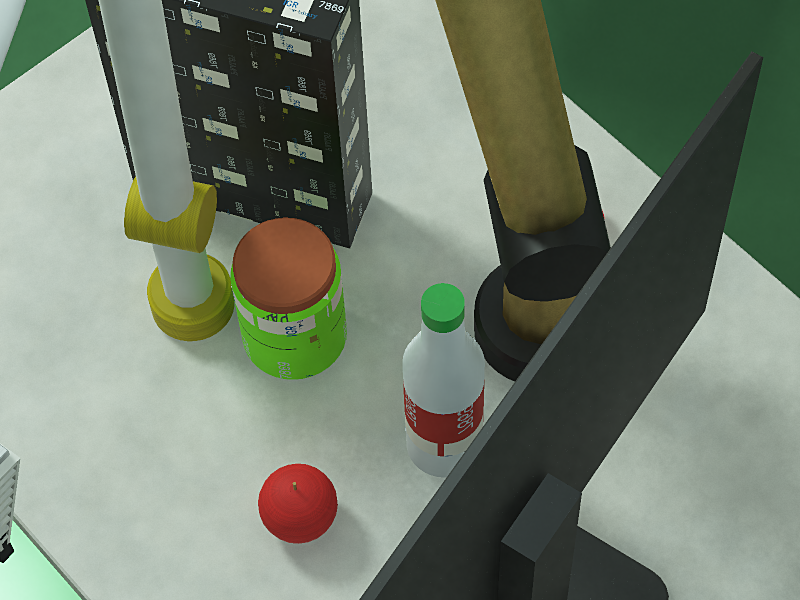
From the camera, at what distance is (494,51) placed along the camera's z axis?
1.23 metres

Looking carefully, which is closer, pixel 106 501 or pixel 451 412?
pixel 451 412

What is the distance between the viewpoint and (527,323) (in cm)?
156.0

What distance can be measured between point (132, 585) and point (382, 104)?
476mm

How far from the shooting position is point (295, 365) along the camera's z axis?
5.201 feet

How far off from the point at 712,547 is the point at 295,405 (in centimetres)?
34.5

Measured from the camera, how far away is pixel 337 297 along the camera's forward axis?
5.061 feet

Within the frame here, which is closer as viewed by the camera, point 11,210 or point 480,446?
point 480,446

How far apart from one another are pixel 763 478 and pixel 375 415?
12.09 inches

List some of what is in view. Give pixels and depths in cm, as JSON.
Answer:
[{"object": "jar", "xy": [289, 298], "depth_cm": 150.8}]

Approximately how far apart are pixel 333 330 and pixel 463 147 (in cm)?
23.6

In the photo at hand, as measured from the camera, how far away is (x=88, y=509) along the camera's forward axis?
1.56 m

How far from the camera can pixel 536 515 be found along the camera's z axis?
125.2 centimetres

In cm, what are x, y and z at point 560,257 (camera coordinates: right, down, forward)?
(11.5, -3.0, 143.9)

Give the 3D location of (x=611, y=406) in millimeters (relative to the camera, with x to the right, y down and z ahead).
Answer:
(142, 71, 1349)

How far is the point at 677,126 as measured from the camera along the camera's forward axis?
2.73 m

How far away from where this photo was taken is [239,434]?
1591 millimetres

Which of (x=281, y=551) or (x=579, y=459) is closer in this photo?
(x=579, y=459)
